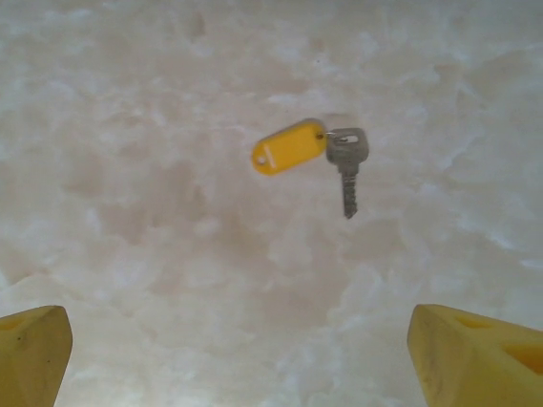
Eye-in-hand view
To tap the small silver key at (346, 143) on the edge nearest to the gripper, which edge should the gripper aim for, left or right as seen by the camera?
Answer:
Left.
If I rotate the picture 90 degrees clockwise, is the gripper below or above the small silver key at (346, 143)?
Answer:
Above.
